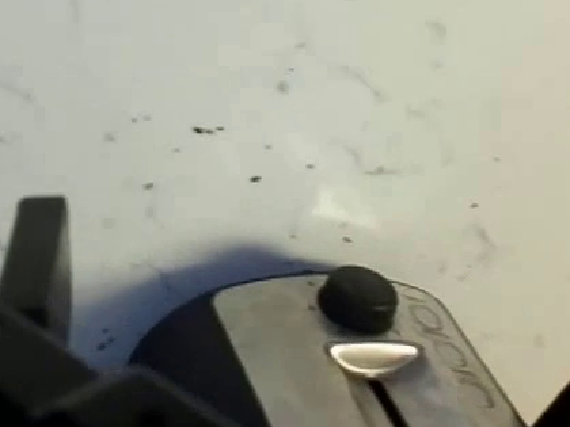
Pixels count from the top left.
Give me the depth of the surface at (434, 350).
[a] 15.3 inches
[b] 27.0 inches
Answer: [a] 15.3 inches
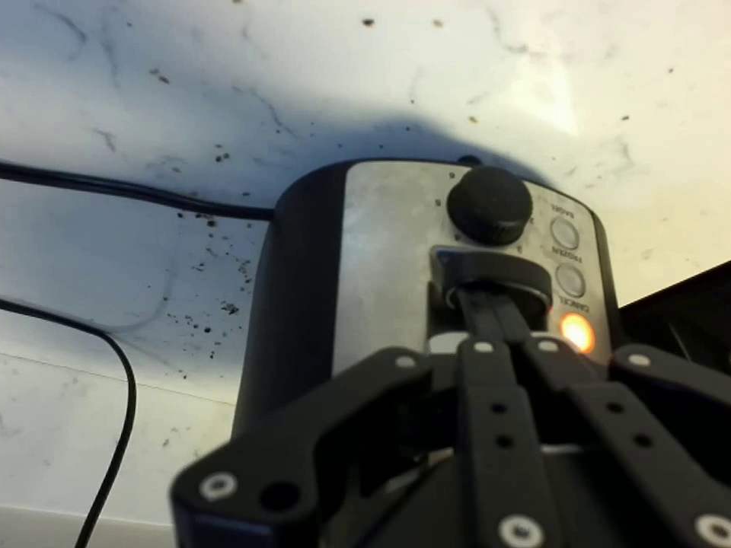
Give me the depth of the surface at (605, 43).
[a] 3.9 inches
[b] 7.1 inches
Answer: [b] 7.1 inches
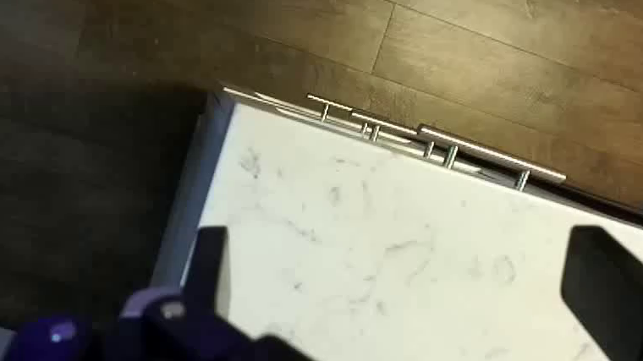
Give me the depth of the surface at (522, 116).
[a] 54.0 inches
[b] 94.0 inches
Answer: [a] 54.0 inches
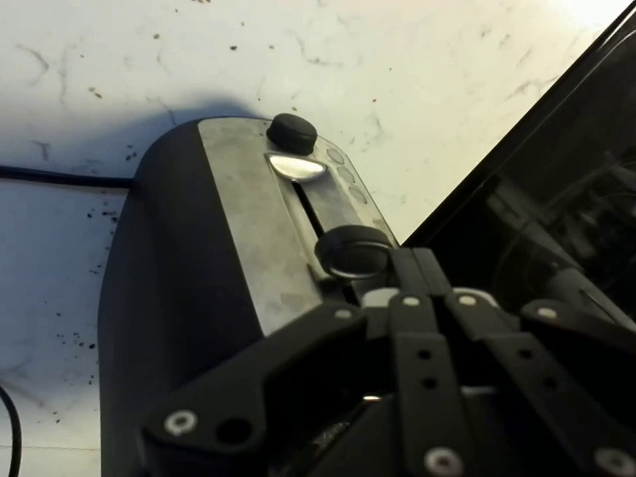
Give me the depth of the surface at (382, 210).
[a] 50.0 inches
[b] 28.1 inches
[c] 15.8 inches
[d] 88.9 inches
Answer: [c] 15.8 inches
